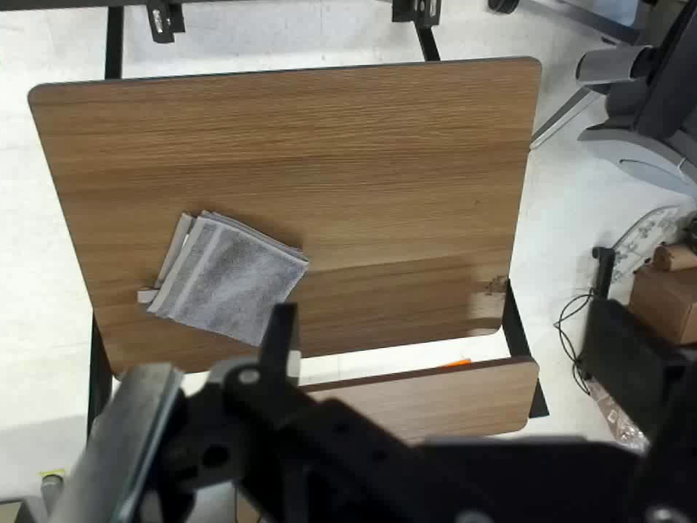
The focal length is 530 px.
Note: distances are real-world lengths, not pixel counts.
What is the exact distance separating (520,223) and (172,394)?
1671 mm

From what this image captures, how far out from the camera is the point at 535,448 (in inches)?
3.71

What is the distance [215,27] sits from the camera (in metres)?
1.199

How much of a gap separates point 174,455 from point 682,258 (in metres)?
2.044

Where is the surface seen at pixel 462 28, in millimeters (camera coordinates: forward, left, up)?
(1267, -273, 554)

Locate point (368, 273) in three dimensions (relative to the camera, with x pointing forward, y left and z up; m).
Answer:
(0.799, -0.030, -0.018)

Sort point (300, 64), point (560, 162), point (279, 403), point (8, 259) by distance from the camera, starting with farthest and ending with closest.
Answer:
point (560, 162), point (8, 259), point (300, 64), point (279, 403)

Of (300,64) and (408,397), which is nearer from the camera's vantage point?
(408,397)

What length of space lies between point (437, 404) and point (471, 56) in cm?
92.0

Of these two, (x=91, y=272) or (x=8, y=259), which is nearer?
(x=91, y=272)

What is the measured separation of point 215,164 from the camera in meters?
0.681

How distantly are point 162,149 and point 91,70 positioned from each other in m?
0.734

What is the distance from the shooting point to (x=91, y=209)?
0.686m

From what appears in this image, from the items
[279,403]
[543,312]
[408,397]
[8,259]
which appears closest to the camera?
[279,403]

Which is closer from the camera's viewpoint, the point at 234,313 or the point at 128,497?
the point at 128,497

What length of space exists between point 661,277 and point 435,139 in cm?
144.2

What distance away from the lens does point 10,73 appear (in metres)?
1.201

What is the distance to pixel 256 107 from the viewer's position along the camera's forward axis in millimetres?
654

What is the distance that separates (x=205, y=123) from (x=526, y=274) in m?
1.372

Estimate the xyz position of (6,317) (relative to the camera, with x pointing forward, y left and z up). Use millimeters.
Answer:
(1507, 956, -156)

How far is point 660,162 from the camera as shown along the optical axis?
0.945 meters

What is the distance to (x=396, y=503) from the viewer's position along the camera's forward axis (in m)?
0.072

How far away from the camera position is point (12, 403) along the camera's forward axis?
165.4 centimetres
